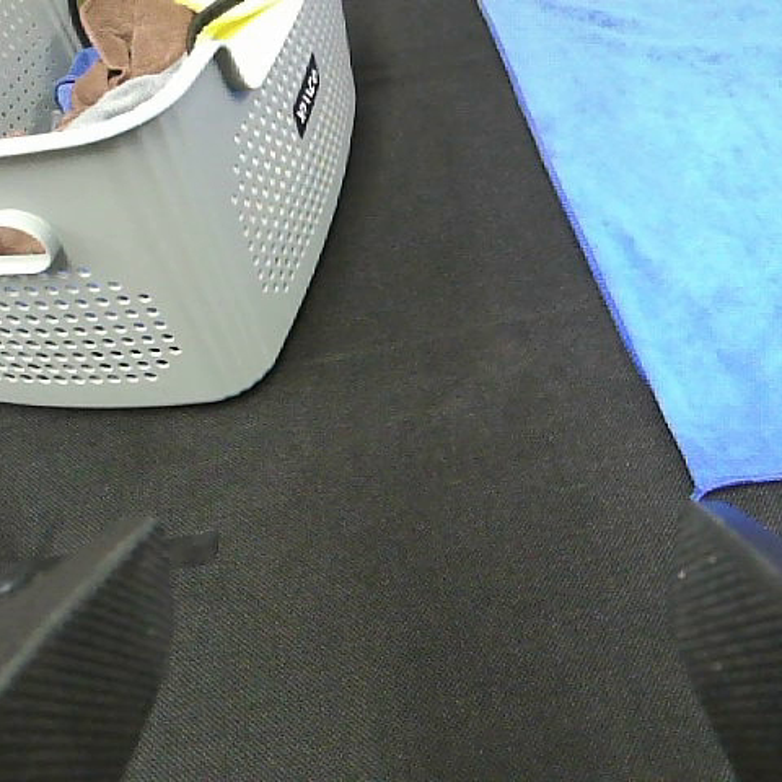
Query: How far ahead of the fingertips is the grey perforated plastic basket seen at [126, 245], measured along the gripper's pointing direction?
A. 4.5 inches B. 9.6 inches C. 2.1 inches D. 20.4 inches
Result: B
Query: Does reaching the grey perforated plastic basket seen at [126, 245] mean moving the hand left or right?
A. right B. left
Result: B
